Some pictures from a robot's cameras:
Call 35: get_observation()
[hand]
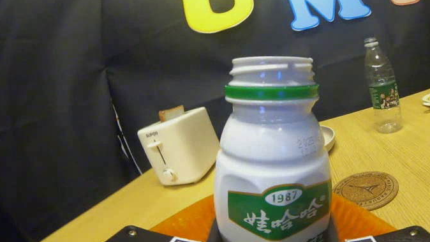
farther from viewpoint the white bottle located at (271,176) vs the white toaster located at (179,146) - the white toaster
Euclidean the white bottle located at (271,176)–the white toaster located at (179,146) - 13.7 inches
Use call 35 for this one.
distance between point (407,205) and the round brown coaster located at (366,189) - 2.3 inches
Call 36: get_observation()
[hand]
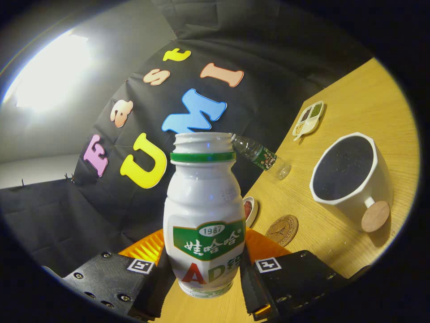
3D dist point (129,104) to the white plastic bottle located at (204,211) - 43.3 inches
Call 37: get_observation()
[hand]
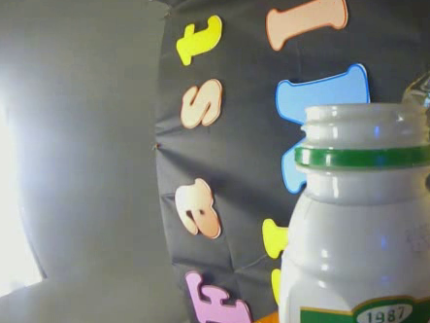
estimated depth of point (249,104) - 38.5 inches
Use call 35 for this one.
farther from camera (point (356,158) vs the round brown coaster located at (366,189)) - point (356,158)
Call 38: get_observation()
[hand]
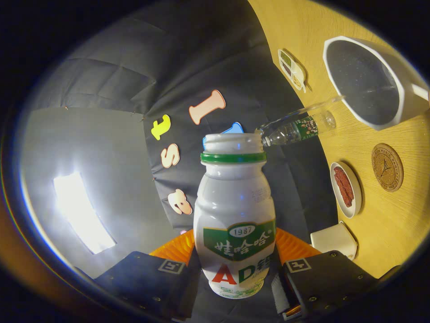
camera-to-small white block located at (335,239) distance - 10.8 inches
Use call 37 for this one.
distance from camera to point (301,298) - 3.0 inches
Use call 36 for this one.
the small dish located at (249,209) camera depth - 14.9 inches
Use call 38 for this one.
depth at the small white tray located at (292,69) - 12.7 inches
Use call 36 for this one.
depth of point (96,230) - 26.1 inches
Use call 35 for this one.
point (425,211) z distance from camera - 4.0 inches
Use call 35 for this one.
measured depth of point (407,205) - 5.0 inches
